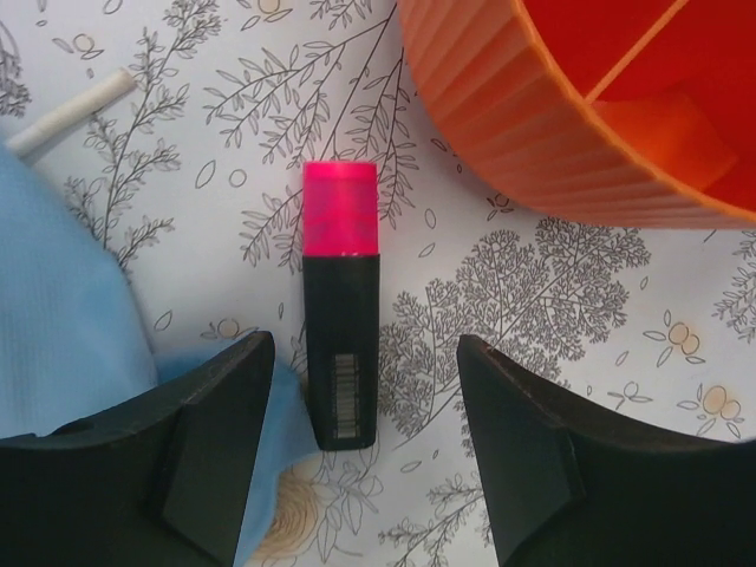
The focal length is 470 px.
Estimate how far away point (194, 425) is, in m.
0.084
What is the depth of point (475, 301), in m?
0.184
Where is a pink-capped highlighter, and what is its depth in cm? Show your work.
Pixel: (339, 209)
Opposite edges: (340, 162), (340, 449)
Apparent size = 449 − 162 = 287 px
Real size ≈ 10.3 cm
Depth = focal length × real size / apparent size = 470 × 10.3 / 287 = 16.9 cm
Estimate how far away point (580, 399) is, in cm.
9.2
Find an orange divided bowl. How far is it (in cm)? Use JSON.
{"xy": [565, 106], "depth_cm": 8.5}
